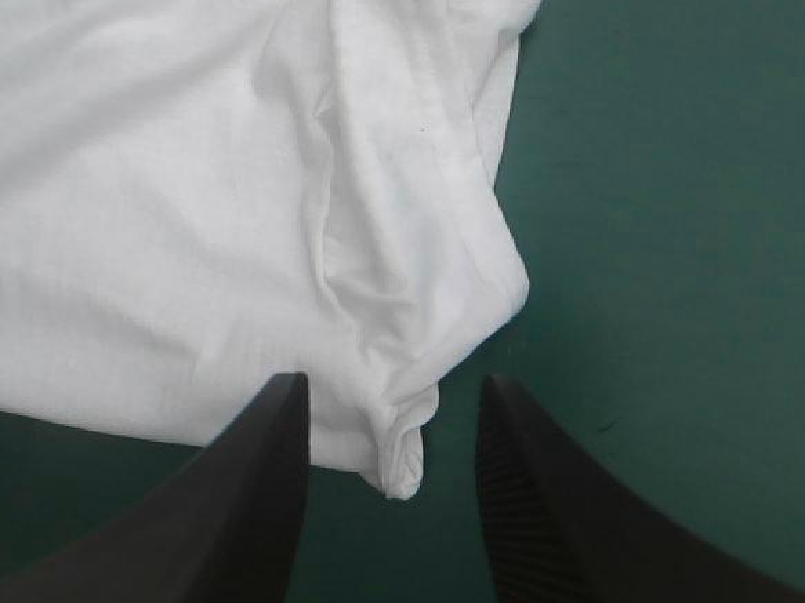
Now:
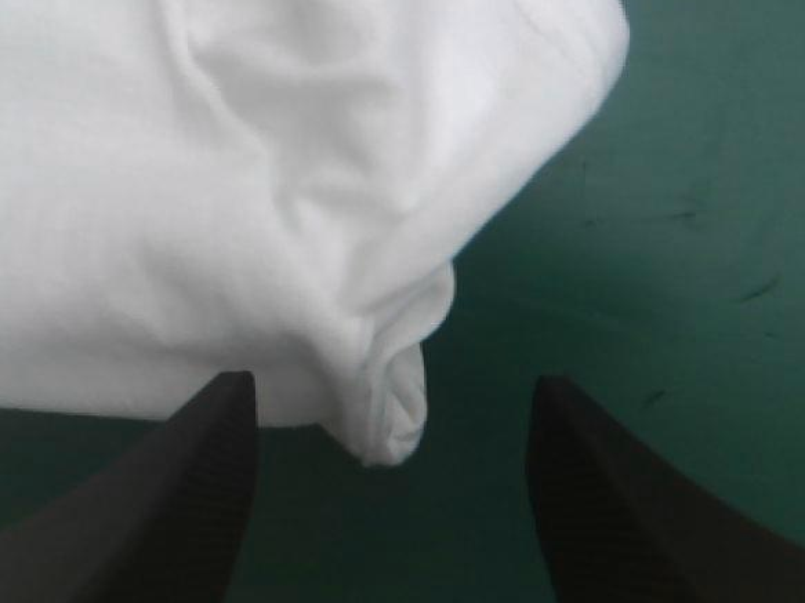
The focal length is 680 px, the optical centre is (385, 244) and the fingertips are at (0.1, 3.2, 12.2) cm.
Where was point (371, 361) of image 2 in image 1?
[394, 429]
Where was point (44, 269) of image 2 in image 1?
[249, 371]
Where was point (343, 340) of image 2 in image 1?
[382, 415]
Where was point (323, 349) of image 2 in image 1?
[373, 419]
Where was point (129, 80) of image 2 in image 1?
[294, 287]
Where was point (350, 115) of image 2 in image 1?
[394, 314]
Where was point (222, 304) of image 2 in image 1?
[331, 393]
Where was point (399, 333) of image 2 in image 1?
[410, 419]
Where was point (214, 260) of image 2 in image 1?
[329, 372]
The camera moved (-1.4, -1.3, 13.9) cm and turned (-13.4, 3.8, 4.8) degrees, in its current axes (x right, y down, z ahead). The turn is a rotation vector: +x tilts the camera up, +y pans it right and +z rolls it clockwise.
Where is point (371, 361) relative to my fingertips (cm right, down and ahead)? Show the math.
Same point in image 1: (394, 429)
Lens distortion: small
With the camera's turn undone = (394, 429) rotated by (13.4, -3.8, -4.8) degrees = (358, 266)
Shift in y = 266 - 361 = -95 px
Pixels from centre = 266 - 244 = 22 px
Depth = (focal length × move down - pixels from centre × move ahead) / shift = (680 × (-1.3) - 22 × 13.9) / (-95) = (-884 - 305.8) / (-95) = -1189.8 / (-95) = 12.5 cm
Right of the camera = (x - centre x) × depth / focal length = (371 - 385) × 12.5 / 680 = -0.3 cm
Down from the camera = (y - centre y) × depth / focal length = (361 - 244) × 12.5 / 680 = 2.2 cm
Offset = (right, down, depth) - fingertips = (-0.3, 2.2, 12.5) - (0.1, 3.2, 12.2) = (-0.4, -1.0, 0.3) cm
Would closing now pinch that exact spot? maybe
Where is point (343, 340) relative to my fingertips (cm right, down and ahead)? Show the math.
Same point in image 1: (382, 415)
Lens distortion: small
With the camera's turn undone = (382, 415) rotated by (13.4, -3.8, -4.8) degrees = (345, 254)
Shift in y = 254 - 340 = -86 px
Pixels from centre = 254 - 244 = 10 px
Depth = (focal length × move down - pixels from centre × move ahead) / shift = (680 × (-1.3) - 10 × 13.9) / (-86) = (-884 - 139) / (-86) = -1023 / (-86) = 11.9 cm
Right of the camera = (x - centre x) × depth / focal length = (343 - 385) × 11.9 / 680 = -0.7 cm
Down from the camera = (y - centre y) × depth / focal length = (340 - 244) × 11.9 / 680 = 1.7 cm
Offset = (right, down, depth) - fingertips = (-0.7, 1.7, 11.9) - (0.1, 3.2, 12.2) = (-0.8, -1.5, -0.3) cm
Would closing now pinch that exact spot? maybe
